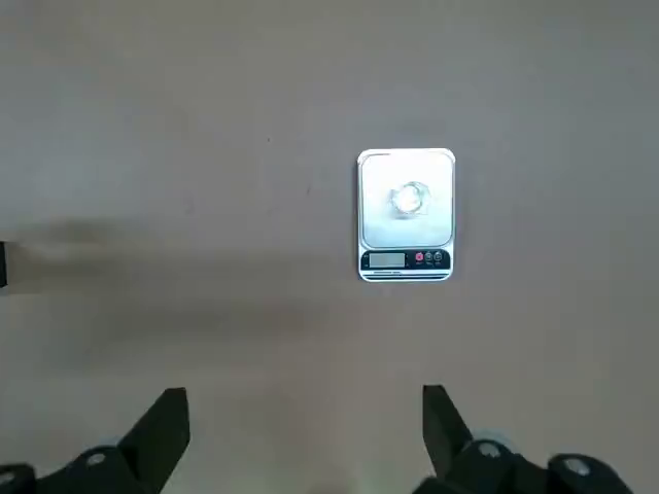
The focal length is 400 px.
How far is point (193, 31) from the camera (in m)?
0.600
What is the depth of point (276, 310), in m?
0.656
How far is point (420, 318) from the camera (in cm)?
65.3
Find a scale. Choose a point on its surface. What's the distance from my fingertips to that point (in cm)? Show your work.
Where the fingertips would meet: pixel (308, 388), depth ≈ 15.6 cm
Scale: pixel (406, 206), depth ≈ 59.8 cm
Forward = object depth - fingertip depth = 59.8 - 15.6 = 44.2 cm
Right of the fingertips ≈ 12.1 cm
Down from the fingertips ≈ -11.8 cm
Distance = √(forward² + right² + down²) = √(44.2² + 12.1² + (-11.8)²) = 47.3 cm
